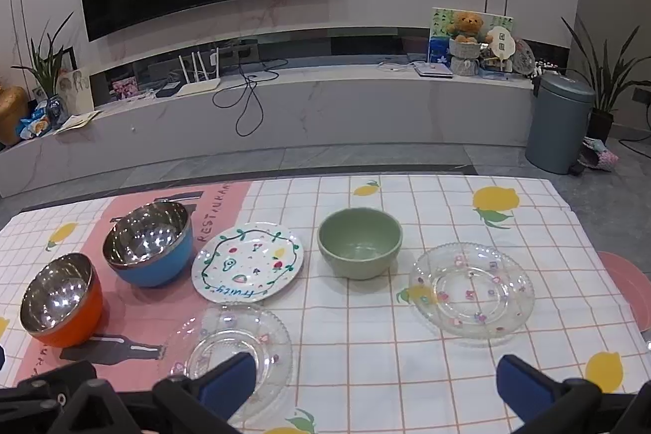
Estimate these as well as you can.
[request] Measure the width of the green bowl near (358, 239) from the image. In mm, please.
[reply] 97 mm
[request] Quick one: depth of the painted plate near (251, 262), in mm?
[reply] 462 mm
